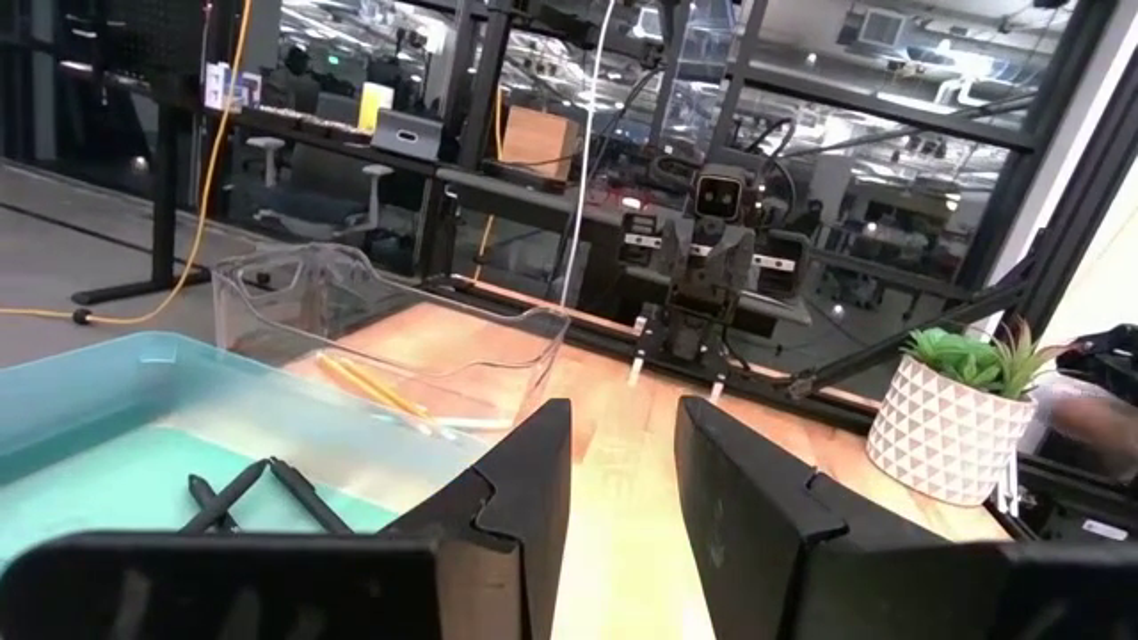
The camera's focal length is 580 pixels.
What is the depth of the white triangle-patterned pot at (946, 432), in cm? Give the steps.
Actual size ≈ 12.2 cm
Edge pixels: (925, 494), (965, 385)
Apparent size = √((965 - 925)² + (494 - 385)²) = 116 px
Distance from the camera = focal length × actual size / apparent size = 580 × 12.2 / 116 = 61.0 cm
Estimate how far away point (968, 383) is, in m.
0.589
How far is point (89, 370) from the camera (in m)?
0.339
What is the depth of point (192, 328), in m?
2.433
